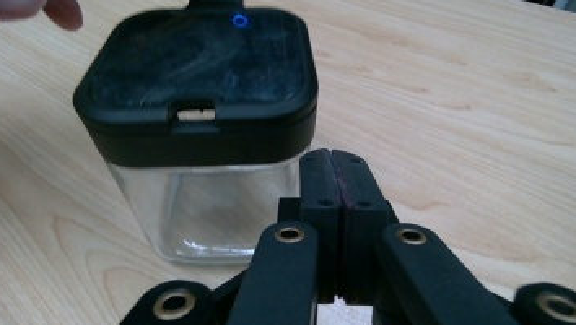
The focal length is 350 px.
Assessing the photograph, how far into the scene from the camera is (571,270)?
156 millimetres

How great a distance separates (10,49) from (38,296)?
24.6 cm

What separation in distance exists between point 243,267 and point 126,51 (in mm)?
99

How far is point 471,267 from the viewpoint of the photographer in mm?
158

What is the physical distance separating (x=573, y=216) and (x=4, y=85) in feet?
1.23

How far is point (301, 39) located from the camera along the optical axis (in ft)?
0.42

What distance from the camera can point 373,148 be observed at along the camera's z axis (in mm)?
214

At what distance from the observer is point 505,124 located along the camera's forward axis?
0.753ft

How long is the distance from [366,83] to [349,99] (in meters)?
0.03

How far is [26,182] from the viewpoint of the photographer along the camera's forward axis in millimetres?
197

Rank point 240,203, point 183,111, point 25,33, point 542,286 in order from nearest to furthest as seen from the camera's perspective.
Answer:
1. point 542,286
2. point 183,111
3. point 240,203
4. point 25,33

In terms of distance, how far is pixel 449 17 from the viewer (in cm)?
34.8

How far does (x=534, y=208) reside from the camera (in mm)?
181

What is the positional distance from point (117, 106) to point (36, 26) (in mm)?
316

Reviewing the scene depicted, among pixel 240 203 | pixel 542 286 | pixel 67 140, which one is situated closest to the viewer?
pixel 542 286

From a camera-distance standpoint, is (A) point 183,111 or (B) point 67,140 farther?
(B) point 67,140

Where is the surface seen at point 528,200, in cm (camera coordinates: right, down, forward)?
(12.9, 2.1, 18.5)

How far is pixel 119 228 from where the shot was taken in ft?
0.57

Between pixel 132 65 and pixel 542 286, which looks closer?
pixel 542 286

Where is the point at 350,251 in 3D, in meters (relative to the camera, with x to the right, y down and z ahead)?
(0.014, 0.020, 0.078)

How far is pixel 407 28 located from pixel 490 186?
0.20m

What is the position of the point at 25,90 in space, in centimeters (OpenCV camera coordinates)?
(-18.8, -5.2, 25.9)
